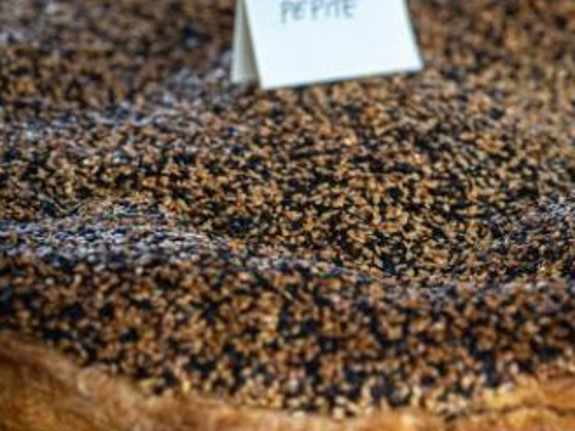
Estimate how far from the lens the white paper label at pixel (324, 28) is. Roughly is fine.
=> 0.84 m
